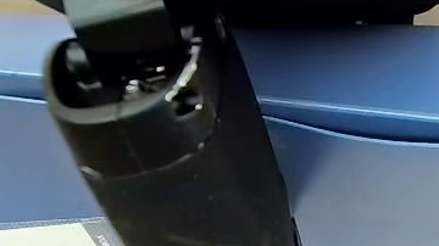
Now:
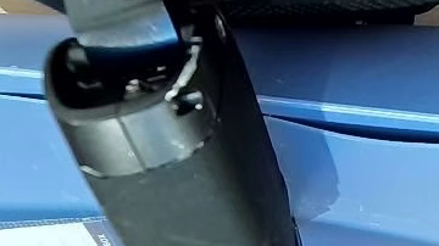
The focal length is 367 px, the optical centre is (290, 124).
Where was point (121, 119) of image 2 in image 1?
moved
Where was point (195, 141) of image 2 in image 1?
moved
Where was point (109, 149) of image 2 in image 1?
moved
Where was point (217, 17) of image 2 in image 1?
on the gripper
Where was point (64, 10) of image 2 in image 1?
on the gripper
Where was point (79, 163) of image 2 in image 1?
on the gripper
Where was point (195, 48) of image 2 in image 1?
on the gripper
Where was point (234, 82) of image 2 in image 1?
on the gripper
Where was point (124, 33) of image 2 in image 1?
moved
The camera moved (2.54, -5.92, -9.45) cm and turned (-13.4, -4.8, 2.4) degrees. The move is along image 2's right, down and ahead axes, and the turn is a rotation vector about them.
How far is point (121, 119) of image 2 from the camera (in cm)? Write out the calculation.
Match in image 1: it moved, so can't triangulate
Depth by eye ≈ 5.8 cm
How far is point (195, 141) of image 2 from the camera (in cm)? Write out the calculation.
Match in image 1: it moved, so can't triangulate
Depth by eye ≈ 6.1 cm
